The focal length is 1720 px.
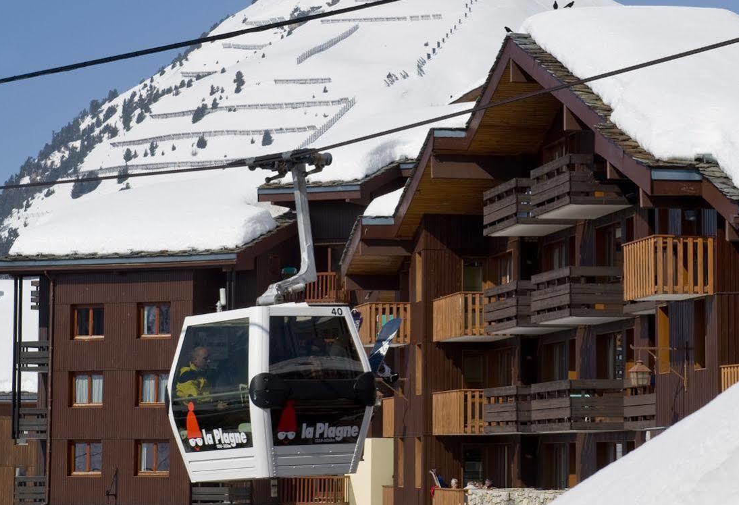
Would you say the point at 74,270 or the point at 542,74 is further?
the point at 74,270

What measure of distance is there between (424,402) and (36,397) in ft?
91.9

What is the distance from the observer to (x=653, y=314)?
93.2 feet

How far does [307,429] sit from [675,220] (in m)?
7.87

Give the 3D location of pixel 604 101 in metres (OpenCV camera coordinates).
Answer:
(3.86, -2.47, 27.96)

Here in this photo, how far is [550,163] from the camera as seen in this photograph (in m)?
29.5

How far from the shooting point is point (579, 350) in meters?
31.9

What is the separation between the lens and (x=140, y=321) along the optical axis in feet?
166

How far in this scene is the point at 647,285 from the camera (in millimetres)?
25683

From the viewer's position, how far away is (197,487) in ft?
163

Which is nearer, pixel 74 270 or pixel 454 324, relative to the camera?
pixel 454 324

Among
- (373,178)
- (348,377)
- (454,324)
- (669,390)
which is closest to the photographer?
(348,377)

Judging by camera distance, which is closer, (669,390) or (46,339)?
(669,390)

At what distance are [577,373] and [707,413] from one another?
2539cm

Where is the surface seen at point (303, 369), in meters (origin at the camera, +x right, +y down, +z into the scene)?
(-0.84, 1.50, 22.10)

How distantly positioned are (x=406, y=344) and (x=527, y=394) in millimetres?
7563

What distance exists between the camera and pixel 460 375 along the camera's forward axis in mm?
38038

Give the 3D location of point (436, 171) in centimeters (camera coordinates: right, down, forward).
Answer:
(132, -159, 3382)

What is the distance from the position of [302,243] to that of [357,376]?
7.70ft

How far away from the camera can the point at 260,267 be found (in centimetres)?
5009

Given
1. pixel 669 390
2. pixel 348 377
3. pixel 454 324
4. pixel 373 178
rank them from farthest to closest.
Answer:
pixel 373 178, pixel 454 324, pixel 669 390, pixel 348 377

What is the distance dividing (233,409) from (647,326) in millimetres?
8961

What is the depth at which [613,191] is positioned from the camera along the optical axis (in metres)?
28.8
